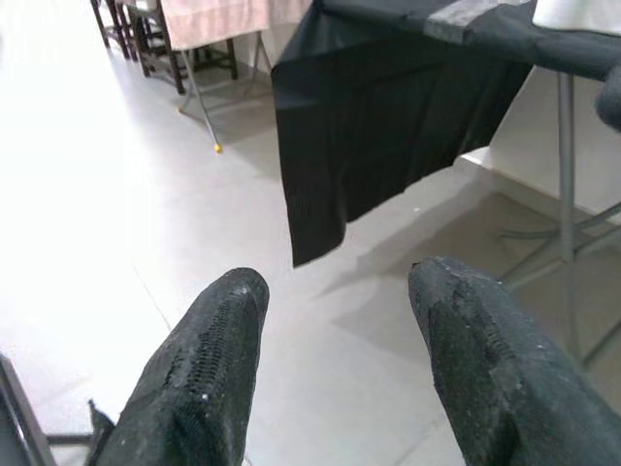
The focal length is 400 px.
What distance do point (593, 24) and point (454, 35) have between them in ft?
0.44

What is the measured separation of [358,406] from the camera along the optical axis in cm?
86.6

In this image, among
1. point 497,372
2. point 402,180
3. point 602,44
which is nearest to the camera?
point 497,372

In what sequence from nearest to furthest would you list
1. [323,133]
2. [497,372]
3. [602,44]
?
[497,372]
[602,44]
[323,133]

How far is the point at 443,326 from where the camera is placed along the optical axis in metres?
0.08

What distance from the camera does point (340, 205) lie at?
94.5cm

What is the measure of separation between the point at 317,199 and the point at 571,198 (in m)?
0.48

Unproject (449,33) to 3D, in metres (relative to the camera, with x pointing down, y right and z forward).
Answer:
(-0.232, 0.158, 0.463)

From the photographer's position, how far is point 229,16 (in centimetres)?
134.8

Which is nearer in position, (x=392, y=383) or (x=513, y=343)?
(x=513, y=343)

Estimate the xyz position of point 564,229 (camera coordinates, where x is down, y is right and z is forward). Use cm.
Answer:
(-0.2, 44.8, 70.8)

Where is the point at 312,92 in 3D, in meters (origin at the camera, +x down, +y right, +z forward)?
(-0.247, -0.003, 0.708)

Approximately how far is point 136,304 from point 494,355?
1178 mm

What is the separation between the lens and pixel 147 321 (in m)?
1.05

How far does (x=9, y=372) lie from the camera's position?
0.50 m

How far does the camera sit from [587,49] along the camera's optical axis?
36.8 cm

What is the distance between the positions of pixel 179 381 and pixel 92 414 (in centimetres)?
94.3

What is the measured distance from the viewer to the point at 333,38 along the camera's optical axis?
639 millimetres

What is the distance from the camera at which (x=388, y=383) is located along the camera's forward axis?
0.90 meters

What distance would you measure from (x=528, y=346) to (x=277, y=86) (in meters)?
0.71

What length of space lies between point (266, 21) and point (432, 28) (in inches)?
44.59

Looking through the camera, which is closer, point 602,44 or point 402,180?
point 602,44

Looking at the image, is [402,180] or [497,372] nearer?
[497,372]
